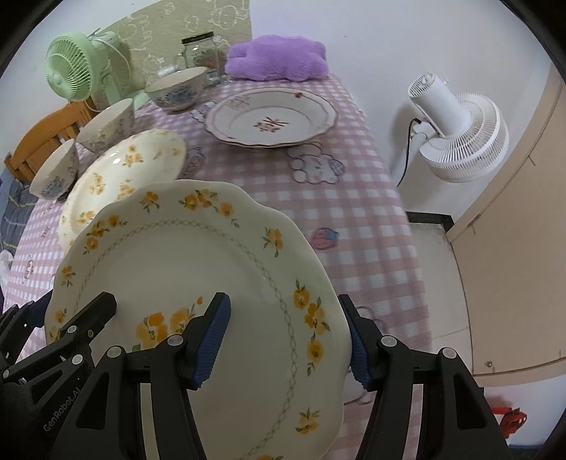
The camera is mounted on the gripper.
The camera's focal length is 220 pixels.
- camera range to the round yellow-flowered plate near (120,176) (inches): 9.4
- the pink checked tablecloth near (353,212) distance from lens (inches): 8.2
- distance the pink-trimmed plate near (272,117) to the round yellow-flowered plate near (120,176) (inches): 9.5
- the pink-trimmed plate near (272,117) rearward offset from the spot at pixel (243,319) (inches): 6.7
